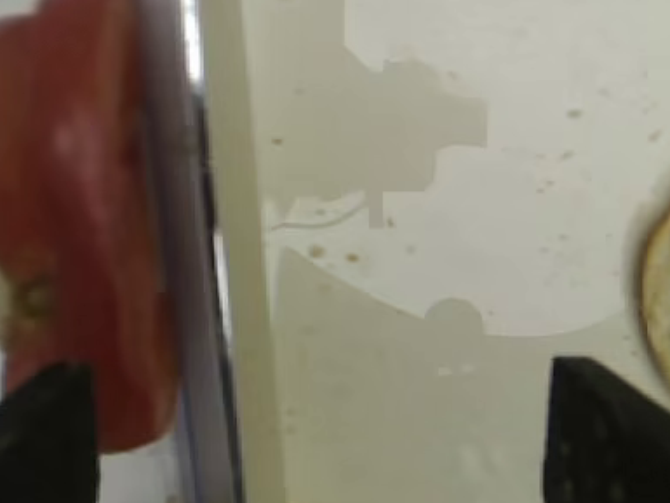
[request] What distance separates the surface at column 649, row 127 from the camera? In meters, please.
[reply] Its depth is about 0.207 m.
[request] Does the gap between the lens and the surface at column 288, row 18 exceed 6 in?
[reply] Yes.
